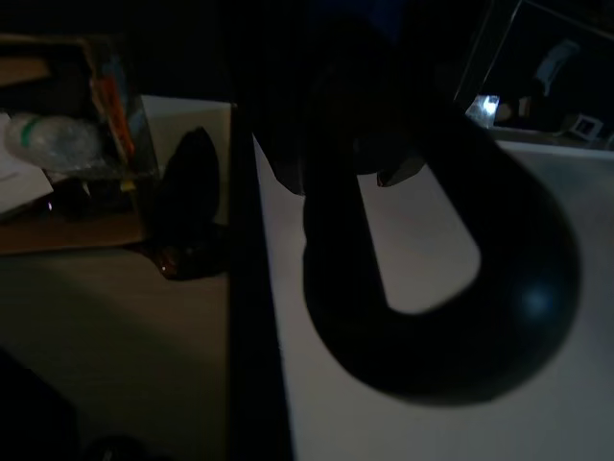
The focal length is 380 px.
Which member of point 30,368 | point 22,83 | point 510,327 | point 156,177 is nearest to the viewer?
point 510,327

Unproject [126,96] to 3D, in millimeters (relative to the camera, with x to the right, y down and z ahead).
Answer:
(-269, -201, 546)

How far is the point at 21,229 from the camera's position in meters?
0.563

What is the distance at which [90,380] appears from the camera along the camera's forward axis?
0.879 metres

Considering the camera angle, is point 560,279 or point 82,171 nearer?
point 560,279

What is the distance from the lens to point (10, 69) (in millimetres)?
446

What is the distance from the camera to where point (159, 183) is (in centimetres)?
62.3

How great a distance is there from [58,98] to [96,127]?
0.052 metres

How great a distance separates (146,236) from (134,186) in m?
0.091

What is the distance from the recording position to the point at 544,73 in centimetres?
73.8

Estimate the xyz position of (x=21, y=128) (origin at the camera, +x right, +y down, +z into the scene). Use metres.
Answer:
(-0.348, -0.128, 0.449)

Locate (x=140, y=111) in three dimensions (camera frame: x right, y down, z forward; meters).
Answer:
(-0.274, -0.198, 0.604)

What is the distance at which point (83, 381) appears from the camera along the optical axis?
878 mm

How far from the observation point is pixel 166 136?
654mm

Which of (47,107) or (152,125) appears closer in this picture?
(47,107)

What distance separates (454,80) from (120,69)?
0.590 metres

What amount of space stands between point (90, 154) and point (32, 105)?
0.086 m

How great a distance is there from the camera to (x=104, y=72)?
1.559ft

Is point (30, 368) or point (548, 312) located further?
point (30, 368)

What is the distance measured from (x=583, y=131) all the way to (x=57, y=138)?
3.149 feet

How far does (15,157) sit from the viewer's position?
1.553ft

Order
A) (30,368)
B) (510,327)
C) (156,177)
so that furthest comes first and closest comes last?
1. (30,368)
2. (156,177)
3. (510,327)

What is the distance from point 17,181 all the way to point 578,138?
1.022 metres
